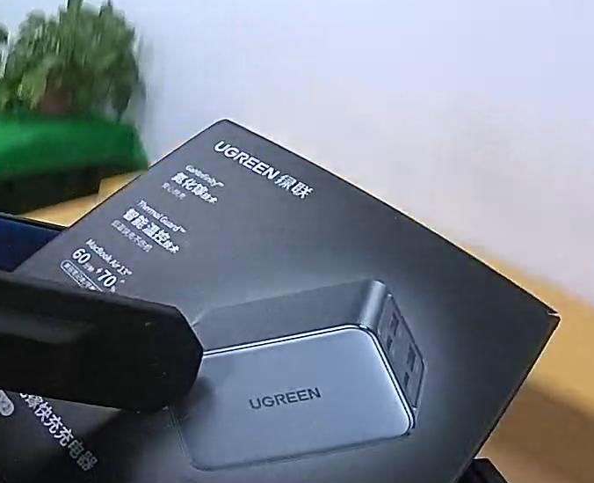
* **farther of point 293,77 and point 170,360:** point 293,77
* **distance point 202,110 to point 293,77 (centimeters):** 27.5
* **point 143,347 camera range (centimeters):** 8.0
